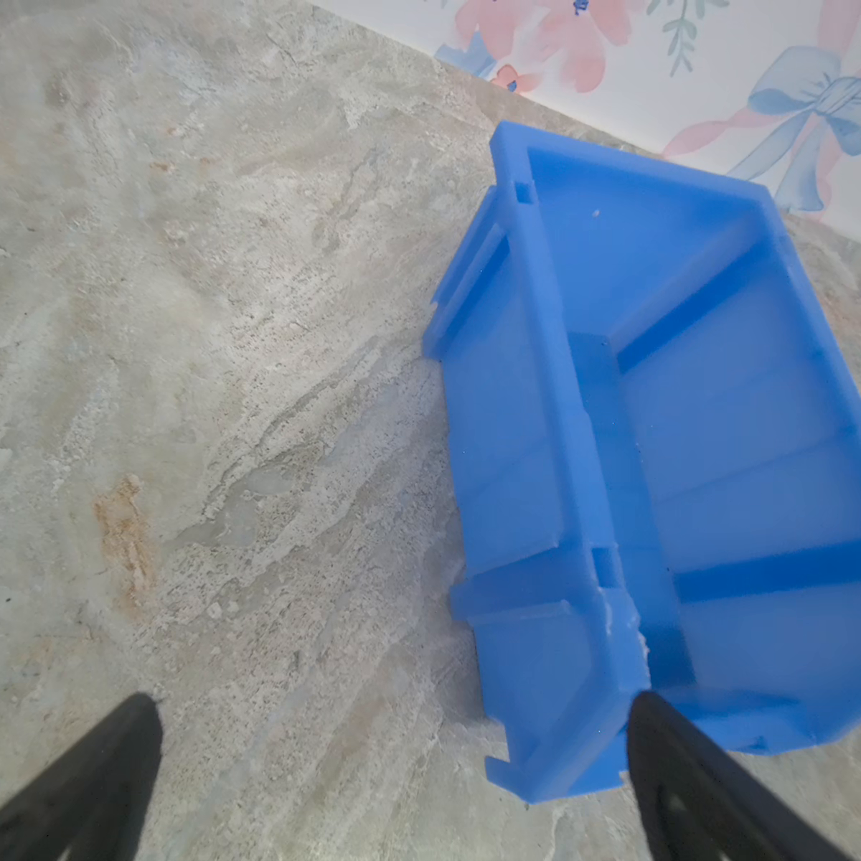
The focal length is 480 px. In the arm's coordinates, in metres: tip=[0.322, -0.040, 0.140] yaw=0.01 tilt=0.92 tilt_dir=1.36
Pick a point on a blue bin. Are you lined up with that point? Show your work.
Blue bin: at (694, 542)
Going straight down, the gripper lands at: (315, 688)
Offset right in the picture ≈ 0.202 m
Offset up in the picture ≈ 0.065 m
Picture right, in the arm's axes = (cos(yaw), sin(yaw)) = (cos(0.01), sin(0.01)) = (1.000, 0.010)
Picture up, in the arm's axes = (-sin(yaw), cos(yaw)) = (-0.010, 1.000)
Move = offset right × picture right + offset up × picture up = 0.202 × (1.000, 0.010) + 0.065 × (-0.010, 1.000) = (0.201, 0.067) m
New position = tip + move = (0.322, -0.040) + (0.201, 0.067) = (0.523, 0.027) m
Distance to move = √(0.201² + 0.067²) = 0.212 m
Lined up (within 0.02 m)? 0.212 ≥ 0.02, so no
